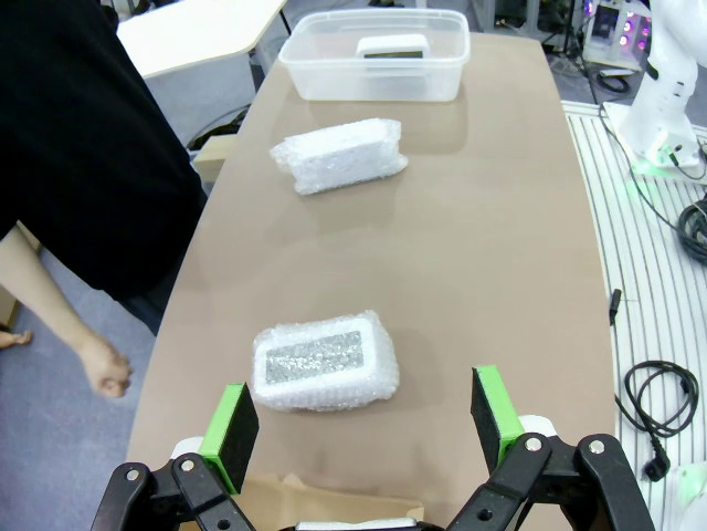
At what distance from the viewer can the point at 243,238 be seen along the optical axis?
22.51 inches

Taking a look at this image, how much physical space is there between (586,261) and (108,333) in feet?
6.231

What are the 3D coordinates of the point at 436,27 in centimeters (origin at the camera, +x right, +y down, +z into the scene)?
(15.5, -47.8, 67.4)

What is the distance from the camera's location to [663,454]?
422mm

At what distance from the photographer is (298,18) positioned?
8.903 ft

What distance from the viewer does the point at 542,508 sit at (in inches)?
13.73

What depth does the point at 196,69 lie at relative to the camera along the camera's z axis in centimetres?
246.2

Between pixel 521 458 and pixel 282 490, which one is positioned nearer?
pixel 521 458

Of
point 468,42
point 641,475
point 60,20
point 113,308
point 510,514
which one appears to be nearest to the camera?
point 510,514

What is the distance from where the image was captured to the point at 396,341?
469mm

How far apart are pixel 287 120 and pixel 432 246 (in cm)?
37.1

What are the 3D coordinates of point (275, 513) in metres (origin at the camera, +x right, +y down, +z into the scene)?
(-0.091, 0.268, 0.385)

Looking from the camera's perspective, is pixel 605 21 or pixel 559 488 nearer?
pixel 559 488

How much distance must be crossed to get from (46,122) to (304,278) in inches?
17.27

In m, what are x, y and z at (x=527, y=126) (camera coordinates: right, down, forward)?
(0.290, -0.248, 0.613)

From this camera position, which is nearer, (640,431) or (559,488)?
(559,488)

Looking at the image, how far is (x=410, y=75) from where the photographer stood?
60.7cm

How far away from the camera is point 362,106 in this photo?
68.0 centimetres

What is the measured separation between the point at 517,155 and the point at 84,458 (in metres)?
1.929

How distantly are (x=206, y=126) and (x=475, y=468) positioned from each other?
88.05 inches

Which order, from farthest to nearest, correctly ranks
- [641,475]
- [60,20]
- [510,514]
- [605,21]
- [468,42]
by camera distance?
[605,21] → [468,42] → [641,475] → [60,20] → [510,514]

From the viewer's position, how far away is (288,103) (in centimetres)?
71.4

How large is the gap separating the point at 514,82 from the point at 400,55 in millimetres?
227
